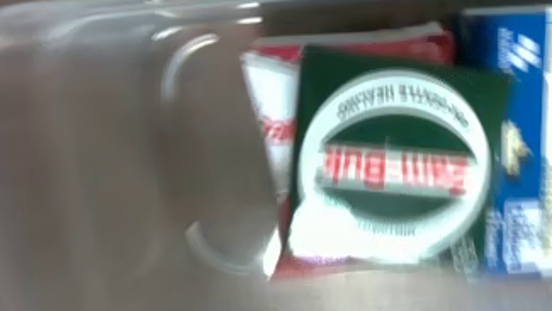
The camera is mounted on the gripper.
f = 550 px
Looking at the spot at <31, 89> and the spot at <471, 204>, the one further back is the spot at <31, 89>.
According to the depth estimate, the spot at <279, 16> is 21.9 centimetres from the camera.
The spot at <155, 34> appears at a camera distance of 22.8 centimetres.
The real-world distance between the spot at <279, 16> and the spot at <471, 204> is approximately 10.8 centimetres.
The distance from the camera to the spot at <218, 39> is 22.5 centimetres.
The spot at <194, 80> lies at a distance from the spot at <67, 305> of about 11.9 centimetres.
